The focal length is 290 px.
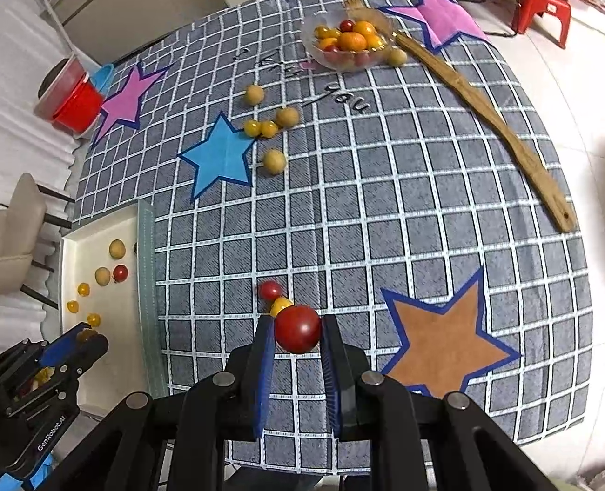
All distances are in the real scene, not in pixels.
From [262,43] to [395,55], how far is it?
226 mm

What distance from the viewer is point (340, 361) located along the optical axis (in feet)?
0.272

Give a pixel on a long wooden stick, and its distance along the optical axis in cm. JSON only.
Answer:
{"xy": [488, 119], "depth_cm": 26.3}

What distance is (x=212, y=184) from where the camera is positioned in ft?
1.111

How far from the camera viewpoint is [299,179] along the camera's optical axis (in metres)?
0.310

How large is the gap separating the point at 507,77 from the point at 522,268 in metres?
0.263

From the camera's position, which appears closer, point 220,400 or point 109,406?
point 220,400

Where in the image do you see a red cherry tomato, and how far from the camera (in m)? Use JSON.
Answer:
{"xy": [297, 328], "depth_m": 0.109}

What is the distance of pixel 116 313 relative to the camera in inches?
12.99

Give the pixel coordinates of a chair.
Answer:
[0,237]

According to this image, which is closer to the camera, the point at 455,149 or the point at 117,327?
the point at 455,149

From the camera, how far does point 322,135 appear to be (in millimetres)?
315

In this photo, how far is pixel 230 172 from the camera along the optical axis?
1.102 feet

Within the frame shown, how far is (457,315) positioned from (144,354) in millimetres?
334

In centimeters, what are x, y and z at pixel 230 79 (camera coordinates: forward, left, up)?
(37.6, 10.8, 25.5)

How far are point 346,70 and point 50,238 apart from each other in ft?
5.711

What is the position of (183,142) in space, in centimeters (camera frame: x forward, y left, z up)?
(37.1, 17.2, 15.1)

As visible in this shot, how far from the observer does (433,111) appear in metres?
0.288

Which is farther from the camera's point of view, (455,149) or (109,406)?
(109,406)

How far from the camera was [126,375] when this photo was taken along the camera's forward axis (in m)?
0.306
